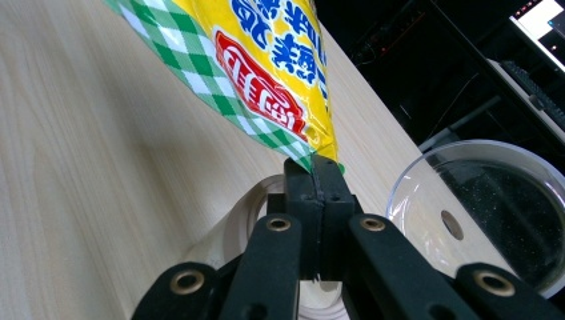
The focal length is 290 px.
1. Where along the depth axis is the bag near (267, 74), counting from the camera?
9 cm
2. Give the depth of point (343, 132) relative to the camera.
42 cm
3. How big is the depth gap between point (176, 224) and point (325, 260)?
13 cm
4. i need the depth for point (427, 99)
185 cm
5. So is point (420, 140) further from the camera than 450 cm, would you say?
no
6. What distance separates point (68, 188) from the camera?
18 cm
